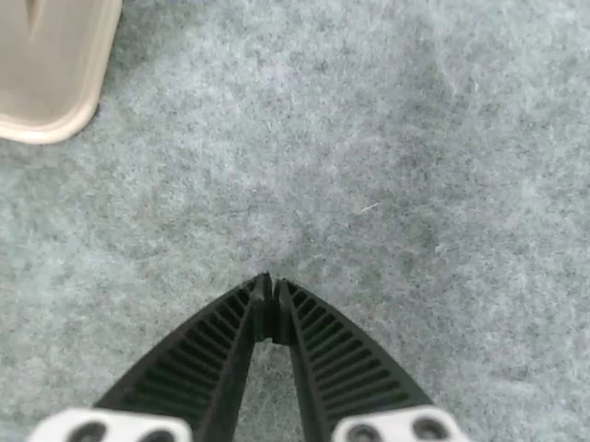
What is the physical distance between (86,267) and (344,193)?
94 mm

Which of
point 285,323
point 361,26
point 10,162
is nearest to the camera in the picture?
point 285,323

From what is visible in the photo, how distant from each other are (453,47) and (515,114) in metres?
0.038

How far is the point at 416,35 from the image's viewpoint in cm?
17.1

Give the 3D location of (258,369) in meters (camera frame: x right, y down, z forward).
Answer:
(-0.016, 0.051, 0.142)

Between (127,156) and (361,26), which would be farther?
(361,26)

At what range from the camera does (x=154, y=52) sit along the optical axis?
0.154 m

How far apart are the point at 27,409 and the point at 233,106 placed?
0.122 metres

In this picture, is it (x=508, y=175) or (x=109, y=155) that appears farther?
(x=508, y=175)

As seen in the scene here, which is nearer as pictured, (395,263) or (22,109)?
(22,109)

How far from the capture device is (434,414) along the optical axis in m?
0.076

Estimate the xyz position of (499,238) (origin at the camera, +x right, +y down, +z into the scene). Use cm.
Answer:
(7.8, 0.7, 16.7)

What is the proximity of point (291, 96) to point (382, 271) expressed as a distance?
2.96 inches

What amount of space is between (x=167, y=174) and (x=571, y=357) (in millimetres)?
170

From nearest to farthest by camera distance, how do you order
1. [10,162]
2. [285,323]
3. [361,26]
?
[285,323], [10,162], [361,26]

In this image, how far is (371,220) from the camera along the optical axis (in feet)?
0.520

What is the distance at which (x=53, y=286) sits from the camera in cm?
13.7

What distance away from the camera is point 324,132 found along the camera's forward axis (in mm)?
161

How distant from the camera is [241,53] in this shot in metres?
0.158

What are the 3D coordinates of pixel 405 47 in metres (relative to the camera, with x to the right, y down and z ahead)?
(0.041, -0.071, 0.170)

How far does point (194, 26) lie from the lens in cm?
15.7

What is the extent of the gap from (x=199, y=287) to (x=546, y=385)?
0.449 feet

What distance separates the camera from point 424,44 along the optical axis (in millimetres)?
171
